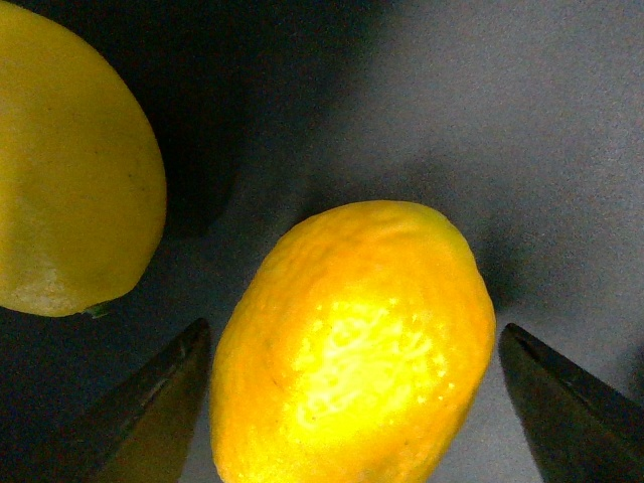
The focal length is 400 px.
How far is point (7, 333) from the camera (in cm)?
15.8
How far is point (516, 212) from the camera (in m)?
0.105
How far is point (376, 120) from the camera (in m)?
0.107
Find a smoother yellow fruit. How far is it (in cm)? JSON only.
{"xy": [70, 171], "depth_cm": 8.2}
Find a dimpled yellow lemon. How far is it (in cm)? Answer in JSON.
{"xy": [352, 303], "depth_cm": 6.9}
